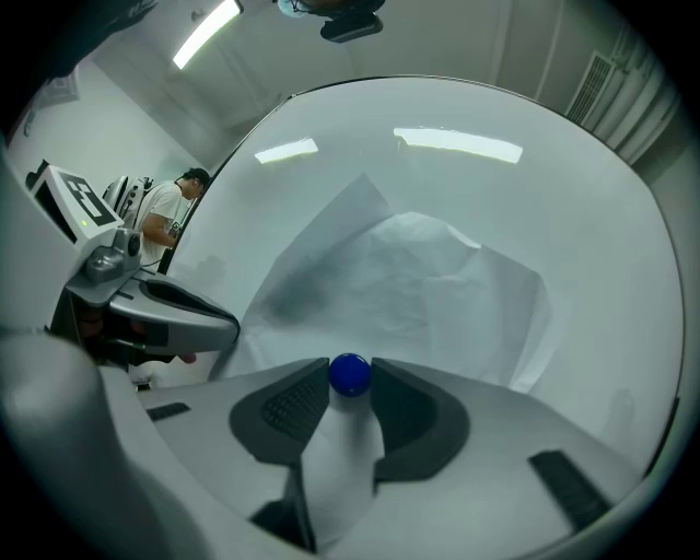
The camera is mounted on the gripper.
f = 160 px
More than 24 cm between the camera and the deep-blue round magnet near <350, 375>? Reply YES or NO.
NO
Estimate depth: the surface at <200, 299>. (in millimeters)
109 mm
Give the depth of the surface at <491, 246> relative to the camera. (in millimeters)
98 mm
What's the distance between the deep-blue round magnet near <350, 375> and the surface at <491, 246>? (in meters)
0.140 m
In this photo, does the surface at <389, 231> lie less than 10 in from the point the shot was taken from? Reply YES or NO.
YES
